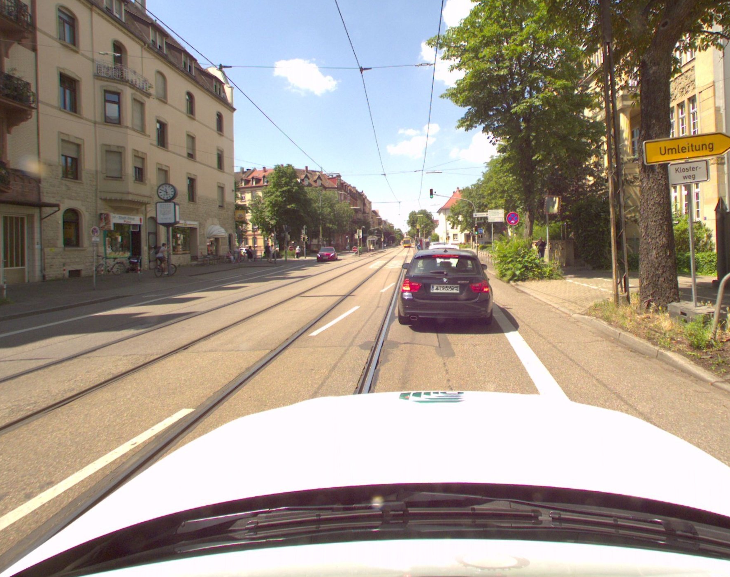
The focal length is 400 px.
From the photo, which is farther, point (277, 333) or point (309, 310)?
point (309, 310)

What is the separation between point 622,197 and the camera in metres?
7.33

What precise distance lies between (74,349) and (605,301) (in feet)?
33.2

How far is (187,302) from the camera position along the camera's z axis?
12892 millimetres

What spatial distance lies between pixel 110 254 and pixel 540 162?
24.3 metres

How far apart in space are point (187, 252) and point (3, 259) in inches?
542

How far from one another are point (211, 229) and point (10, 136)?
17360mm

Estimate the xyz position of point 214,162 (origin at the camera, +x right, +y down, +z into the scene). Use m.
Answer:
(-13.37, -11.50, 37.83)

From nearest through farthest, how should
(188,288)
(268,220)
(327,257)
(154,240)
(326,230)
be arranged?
(188,288)
(154,240)
(327,257)
(268,220)
(326,230)

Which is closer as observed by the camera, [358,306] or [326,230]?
[358,306]

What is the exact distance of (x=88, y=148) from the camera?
23.8m

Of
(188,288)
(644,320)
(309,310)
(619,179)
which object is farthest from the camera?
(188,288)

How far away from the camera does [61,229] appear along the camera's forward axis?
22573mm

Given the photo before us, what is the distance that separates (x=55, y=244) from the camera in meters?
22.3

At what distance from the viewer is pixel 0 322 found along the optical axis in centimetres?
1162

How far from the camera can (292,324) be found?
27.0 feet

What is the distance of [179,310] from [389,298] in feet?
17.8

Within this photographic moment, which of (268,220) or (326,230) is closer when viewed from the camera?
(268,220)

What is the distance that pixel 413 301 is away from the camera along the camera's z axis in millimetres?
6859

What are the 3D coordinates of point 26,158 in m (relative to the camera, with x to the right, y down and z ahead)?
(-15.32, -6.10, 20.51)

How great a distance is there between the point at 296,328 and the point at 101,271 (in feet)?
57.7

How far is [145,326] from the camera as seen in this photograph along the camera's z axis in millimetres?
9036

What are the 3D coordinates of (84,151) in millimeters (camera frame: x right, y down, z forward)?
(-14935, -7497, 23572)
